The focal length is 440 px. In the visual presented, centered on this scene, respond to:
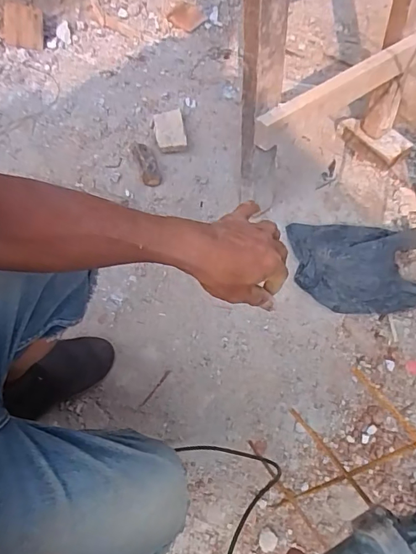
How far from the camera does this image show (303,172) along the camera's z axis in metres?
1.088

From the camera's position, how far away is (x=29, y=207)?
36.6cm

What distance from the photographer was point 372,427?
2.709 feet

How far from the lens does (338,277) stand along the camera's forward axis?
927 mm

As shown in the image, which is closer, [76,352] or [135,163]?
[76,352]

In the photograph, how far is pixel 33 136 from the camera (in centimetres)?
103.1

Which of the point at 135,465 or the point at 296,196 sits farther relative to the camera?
the point at 296,196

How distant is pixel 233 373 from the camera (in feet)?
2.708

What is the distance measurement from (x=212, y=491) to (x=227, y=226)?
1.686 ft

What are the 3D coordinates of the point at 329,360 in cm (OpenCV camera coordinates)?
(23.6, 16.2, 86.0)

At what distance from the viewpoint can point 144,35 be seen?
126.5 centimetres

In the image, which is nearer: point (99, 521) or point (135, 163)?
point (99, 521)

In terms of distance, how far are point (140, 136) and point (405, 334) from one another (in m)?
0.726

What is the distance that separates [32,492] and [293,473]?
48.5 centimetres

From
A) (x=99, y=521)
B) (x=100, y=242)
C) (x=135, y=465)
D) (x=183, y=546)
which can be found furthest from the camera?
(x=183, y=546)

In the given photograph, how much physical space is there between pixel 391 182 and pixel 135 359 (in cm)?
76.0

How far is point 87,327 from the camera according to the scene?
0.826 metres

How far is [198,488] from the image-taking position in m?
0.742

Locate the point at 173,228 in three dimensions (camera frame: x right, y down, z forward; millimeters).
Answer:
(-31, -43, 400)

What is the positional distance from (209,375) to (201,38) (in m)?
1.006

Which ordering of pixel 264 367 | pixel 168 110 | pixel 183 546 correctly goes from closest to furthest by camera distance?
pixel 183 546, pixel 264 367, pixel 168 110

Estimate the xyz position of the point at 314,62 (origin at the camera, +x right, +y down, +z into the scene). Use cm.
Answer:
(30.9, -62.2, 132.1)

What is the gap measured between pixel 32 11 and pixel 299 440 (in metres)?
1.171
